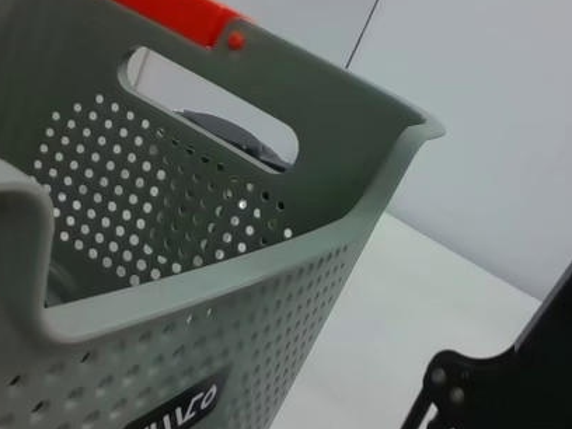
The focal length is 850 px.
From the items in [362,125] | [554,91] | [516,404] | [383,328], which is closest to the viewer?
[516,404]

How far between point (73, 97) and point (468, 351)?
379mm

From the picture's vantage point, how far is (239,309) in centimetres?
25.6

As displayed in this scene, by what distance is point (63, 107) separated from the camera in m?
0.470

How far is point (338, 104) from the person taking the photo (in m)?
0.407

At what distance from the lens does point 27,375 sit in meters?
0.174

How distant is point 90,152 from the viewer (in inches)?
18.47

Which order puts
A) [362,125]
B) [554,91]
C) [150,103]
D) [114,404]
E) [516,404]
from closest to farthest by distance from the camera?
[114,404] → [516,404] → [362,125] → [150,103] → [554,91]

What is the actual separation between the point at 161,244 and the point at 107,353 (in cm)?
26.5

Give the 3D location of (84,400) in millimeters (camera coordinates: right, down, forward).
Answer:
(-47, 44, 201)

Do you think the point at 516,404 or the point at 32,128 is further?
the point at 32,128

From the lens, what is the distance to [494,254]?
3.086ft

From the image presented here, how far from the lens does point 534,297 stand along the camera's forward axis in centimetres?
92.9

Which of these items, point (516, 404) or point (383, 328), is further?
point (383, 328)

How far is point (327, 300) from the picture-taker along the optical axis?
368 millimetres

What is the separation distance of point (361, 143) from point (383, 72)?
58.5 cm

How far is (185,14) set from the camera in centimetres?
44.3

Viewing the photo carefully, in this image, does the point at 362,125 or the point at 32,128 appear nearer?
the point at 362,125

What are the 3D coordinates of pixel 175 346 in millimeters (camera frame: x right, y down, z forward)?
(-29, 35, 227)

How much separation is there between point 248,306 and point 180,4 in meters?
0.231

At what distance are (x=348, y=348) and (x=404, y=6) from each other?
1.591 ft

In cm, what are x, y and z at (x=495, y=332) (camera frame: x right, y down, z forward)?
(18.3, 10.4, 74.8)

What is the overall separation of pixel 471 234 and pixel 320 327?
1.948 ft
